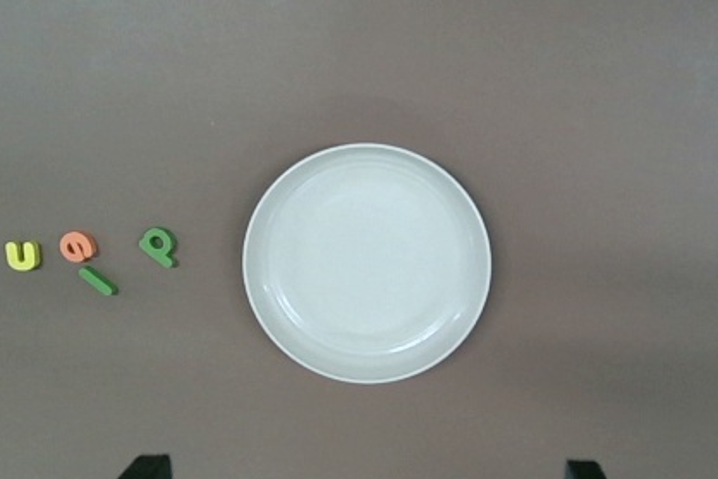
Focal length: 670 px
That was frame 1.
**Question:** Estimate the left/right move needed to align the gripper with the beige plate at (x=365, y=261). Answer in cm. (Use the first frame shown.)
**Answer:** Left 3.0 cm.

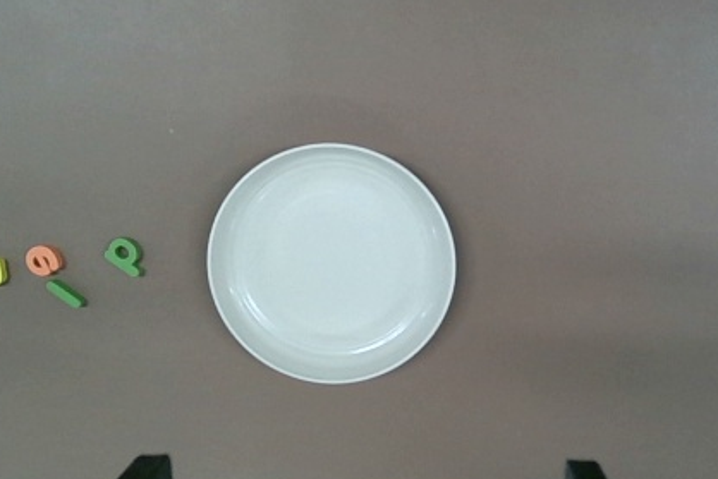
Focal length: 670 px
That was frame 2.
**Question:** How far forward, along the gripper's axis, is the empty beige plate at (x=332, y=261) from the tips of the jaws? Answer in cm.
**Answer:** Approx. 39.0 cm.

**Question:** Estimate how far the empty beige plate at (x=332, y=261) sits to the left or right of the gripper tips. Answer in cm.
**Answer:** Left 5.7 cm.

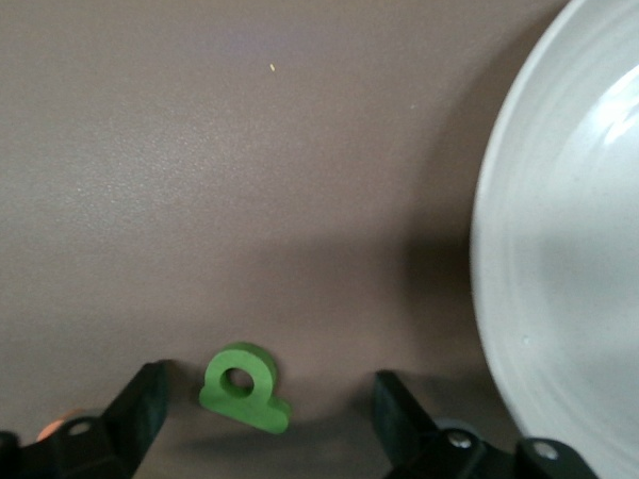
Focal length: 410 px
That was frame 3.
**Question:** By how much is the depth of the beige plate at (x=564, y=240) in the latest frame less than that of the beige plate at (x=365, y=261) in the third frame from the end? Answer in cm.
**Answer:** 41.9 cm.

